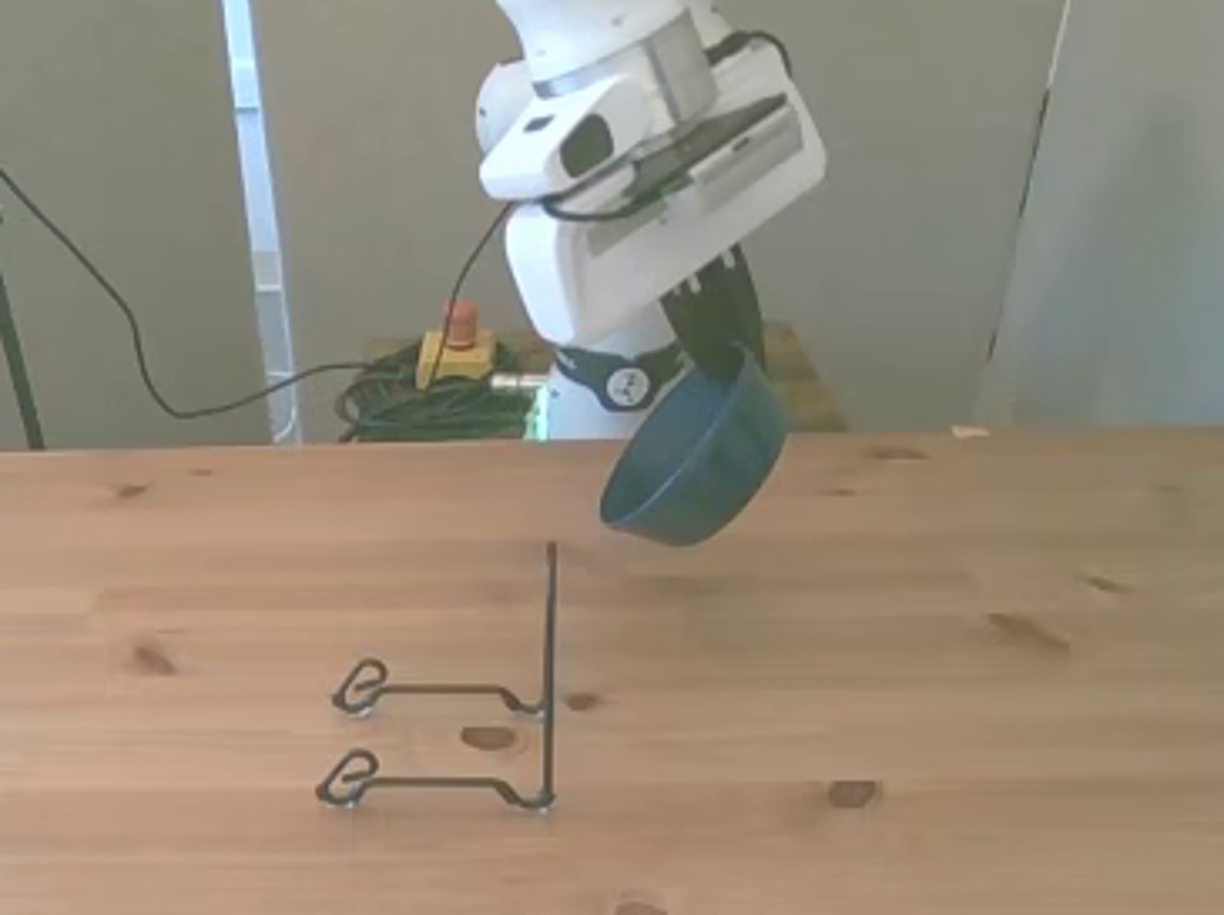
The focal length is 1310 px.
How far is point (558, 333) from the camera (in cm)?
67.7
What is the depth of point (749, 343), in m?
0.734
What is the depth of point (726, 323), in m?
0.724
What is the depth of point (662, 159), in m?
0.666
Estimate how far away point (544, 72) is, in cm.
65.4
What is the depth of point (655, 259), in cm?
68.5
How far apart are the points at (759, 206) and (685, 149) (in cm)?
6.9
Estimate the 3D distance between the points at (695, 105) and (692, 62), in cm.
2.1
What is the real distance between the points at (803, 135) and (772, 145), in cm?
2.2
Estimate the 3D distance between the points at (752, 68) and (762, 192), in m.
0.064
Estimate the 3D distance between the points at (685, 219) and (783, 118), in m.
0.085
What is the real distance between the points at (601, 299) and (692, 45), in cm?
13.0
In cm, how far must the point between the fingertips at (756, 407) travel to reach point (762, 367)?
2.7
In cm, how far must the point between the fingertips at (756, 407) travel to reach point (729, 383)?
2.8
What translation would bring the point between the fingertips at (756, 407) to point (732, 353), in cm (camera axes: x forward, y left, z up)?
-2.8, 2.0, 2.7
